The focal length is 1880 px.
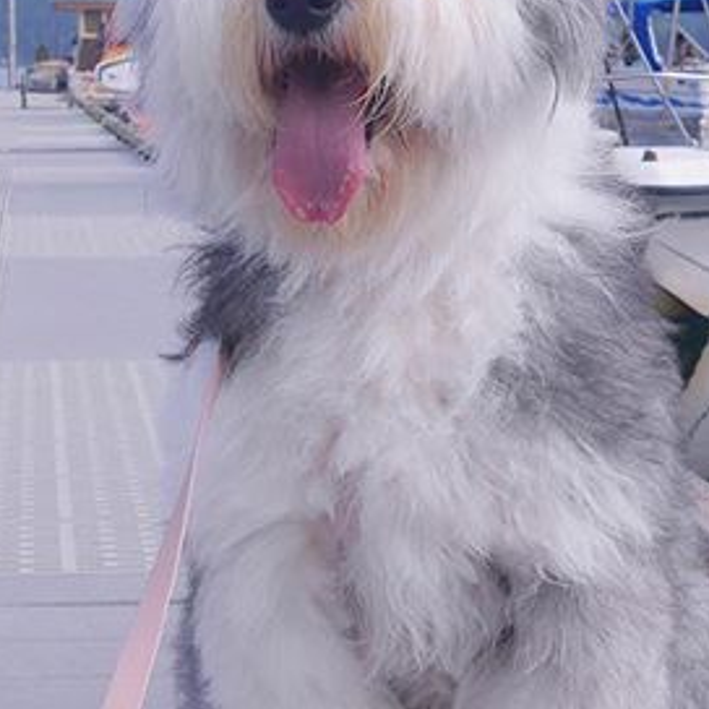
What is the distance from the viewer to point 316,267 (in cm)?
250

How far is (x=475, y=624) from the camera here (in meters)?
2.52

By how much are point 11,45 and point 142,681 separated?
5528 cm

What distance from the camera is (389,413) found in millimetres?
2440

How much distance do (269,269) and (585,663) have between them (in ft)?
2.21

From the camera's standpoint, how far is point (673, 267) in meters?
12.2

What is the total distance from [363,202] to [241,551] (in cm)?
50

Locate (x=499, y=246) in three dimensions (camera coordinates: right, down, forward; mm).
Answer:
(193, -145, 2518)

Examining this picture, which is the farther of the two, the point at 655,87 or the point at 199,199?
the point at 655,87

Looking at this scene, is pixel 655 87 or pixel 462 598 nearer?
pixel 462 598

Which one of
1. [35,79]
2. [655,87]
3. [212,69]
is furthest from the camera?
[35,79]

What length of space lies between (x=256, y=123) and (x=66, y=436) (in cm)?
379

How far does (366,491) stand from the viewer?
244 centimetres

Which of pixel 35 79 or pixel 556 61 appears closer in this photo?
pixel 556 61

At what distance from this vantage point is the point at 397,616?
2.48 m

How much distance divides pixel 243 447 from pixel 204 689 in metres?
0.45

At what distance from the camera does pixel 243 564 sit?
2.52m

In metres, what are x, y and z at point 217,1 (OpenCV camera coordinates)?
(-0.17, -0.44, 2.32)

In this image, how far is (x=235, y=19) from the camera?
7.64 feet

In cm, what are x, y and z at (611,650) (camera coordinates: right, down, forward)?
(34, 39, 249)

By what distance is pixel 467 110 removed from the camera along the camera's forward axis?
94.5 inches

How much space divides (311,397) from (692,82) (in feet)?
36.9

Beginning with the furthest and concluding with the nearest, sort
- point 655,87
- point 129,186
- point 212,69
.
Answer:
point 129,186
point 655,87
point 212,69
